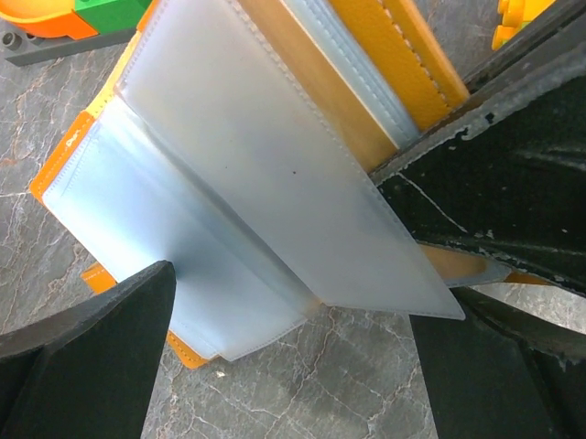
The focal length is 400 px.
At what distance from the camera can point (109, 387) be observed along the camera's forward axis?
95 millimetres

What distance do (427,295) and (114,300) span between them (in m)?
0.079

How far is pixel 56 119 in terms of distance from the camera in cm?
21.6

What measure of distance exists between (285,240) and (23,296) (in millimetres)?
175

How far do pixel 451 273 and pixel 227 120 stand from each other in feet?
0.208

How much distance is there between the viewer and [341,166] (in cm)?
8.2

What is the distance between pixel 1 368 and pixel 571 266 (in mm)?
95

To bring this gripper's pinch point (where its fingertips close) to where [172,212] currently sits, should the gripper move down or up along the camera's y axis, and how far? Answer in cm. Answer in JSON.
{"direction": "up", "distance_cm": 2.1}

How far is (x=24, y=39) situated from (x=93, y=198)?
147 mm

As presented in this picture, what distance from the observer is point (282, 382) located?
168 millimetres

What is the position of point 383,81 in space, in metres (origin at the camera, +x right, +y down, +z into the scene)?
(0.017, -0.025, 0.073)

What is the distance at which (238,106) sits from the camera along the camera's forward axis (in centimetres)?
8.6

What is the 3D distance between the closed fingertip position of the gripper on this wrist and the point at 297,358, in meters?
0.044

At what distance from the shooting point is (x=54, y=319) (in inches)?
3.59

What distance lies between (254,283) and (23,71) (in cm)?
19.9

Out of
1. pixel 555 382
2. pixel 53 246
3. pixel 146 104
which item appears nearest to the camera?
pixel 555 382

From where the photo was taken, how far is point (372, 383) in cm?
15.9

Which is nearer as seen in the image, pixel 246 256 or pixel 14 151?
pixel 246 256

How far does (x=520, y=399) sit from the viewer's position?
73 millimetres

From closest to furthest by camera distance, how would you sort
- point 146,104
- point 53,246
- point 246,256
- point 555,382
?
1. point 555,382
2. point 146,104
3. point 246,256
4. point 53,246

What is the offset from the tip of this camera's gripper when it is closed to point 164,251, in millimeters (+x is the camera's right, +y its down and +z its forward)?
(-44, -8, -8)

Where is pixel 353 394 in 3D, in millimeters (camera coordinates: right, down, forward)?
(25, 71, 160)

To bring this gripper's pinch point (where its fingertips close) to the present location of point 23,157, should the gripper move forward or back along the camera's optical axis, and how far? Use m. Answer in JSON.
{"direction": "forward", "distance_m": 0.069}

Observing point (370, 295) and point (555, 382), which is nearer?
point (555, 382)

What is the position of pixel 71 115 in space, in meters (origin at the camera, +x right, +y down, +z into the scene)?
(-0.120, -0.056, 0.214)

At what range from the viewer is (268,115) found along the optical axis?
3.28 inches

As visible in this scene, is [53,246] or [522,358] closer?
[522,358]
